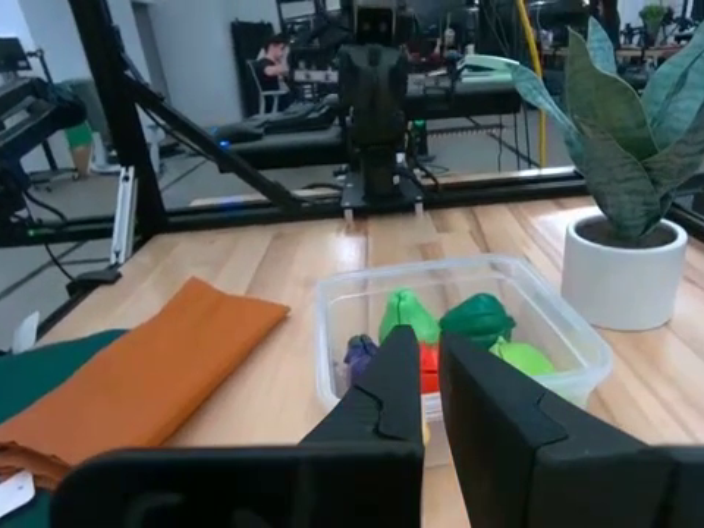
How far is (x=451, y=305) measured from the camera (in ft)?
1.275

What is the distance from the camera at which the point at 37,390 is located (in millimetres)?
383

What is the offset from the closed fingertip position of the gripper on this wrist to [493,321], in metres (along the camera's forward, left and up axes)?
(0.242, -0.090, -0.023)

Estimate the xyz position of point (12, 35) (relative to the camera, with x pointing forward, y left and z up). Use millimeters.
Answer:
(3876, 2665, 1794)

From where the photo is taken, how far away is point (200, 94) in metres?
4.790

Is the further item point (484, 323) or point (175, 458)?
point (484, 323)

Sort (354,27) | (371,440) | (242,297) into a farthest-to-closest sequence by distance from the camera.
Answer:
(354,27) > (242,297) > (371,440)

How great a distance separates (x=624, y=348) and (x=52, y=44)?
493.9cm

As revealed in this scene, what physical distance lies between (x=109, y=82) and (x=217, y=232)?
9.69 inches

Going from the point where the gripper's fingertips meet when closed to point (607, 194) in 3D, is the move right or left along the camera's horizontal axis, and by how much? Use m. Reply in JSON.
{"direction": "right", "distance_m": 0.187}

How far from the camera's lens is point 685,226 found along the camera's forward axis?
1.847ft

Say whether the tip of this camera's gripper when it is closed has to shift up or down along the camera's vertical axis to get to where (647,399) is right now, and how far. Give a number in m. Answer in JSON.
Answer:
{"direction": "down", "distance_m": 0.073}

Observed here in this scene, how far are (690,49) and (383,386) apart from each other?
1.451 feet

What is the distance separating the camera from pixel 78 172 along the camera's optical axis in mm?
4603

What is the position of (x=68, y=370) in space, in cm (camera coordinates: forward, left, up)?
(40.4, 23.5, -8.8)

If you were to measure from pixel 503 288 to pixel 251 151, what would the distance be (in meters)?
0.814

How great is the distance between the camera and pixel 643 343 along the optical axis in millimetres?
370

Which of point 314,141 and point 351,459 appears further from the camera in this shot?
point 314,141

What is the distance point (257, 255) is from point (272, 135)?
594 mm

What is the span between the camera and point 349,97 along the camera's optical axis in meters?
0.524

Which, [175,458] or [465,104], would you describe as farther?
[465,104]

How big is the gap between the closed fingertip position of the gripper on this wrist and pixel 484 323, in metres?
0.256

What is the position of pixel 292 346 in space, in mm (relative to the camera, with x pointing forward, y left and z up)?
(426, 52, -74)

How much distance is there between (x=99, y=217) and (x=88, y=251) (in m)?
0.058

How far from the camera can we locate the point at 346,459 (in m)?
0.036

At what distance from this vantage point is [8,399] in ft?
1.238

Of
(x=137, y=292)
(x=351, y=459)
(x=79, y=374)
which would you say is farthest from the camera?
(x=137, y=292)
